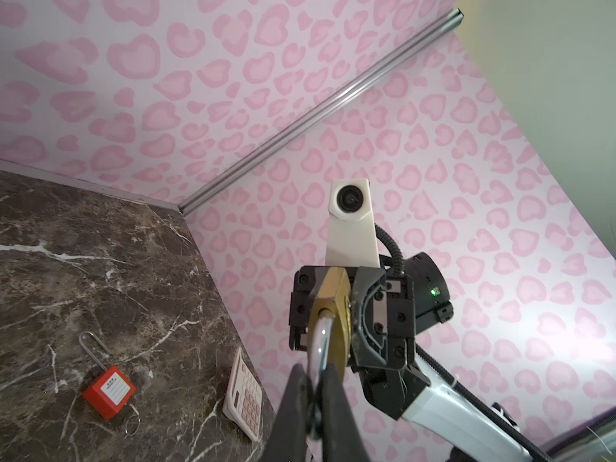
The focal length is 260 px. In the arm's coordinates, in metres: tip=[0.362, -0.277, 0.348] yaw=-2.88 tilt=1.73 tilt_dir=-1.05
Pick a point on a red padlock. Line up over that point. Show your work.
Red padlock: at (107, 395)
Spot straight below the gripper: below the image
Offset right in the image: about 0.012 m
Offset up in the image: about 0.212 m
Image right, in the arm's axes = (cos(yaw), sin(yaw)) = (cos(-2.88), sin(-2.88)) = (-0.966, -0.259)
Image up, in the arm's axes = (-sin(yaw), cos(yaw)) = (0.259, -0.966)
Move = offset right * image right + offset up * image up = 0.012 * (-0.966, -0.259) + 0.212 * (0.259, -0.966) = (0.043, -0.208) m
Target = tip + move = (0.362, -0.277) + (0.043, -0.208) = (0.405, -0.485) m
Distance to move = sqrt(0.043^2 + (-0.208)^2) = 0.212 m
Lined up before the move (within 0.02 m)? 0.212 >= 0.02, so no
